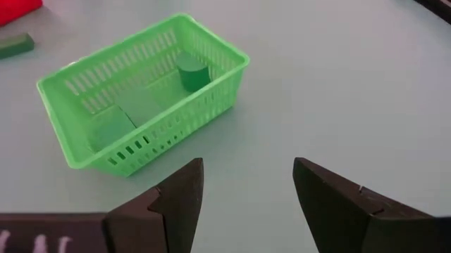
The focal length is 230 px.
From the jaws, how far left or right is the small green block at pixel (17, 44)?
For the fingers to line up with the small green block at pixel (17, 44), the hand should shift 293 mm to the left.
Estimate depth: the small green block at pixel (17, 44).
The range from the camera to the small green block at pixel (17, 44) is 305 mm.
